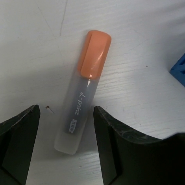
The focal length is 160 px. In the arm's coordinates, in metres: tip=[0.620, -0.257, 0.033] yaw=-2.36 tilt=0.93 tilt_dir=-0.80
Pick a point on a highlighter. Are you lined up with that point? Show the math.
Highlighter: at (82, 102)
Going straight down, the gripper lands at: (66, 109)
Gap right in the picture ≈ 0.016 m
Gap up in the picture ≈ 0.006 m
Picture right, in the arm's axes = (cos(yaw), sin(yaw)) = (cos(-2.36), sin(-2.36)) = (-0.710, -0.704)
Picture up, in the arm's axes = (-sin(yaw), cos(yaw)) = (0.704, -0.710)
Move = gap right · picture right + gap up · picture up = 0.016 · (-0.710, -0.704) + 0.006 · (0.704, -0.710) = (-0.007, -0.016) m
Goal = tip + move = (0.620, -0.257) + (-0.007, -0.016) = (0.613, -0.273) m
Length of the move = √((-0.007)² + (-0.016)²) = 0.017 m
Lined up (within 0.02 m)? 0.017 < 0.02, so yes
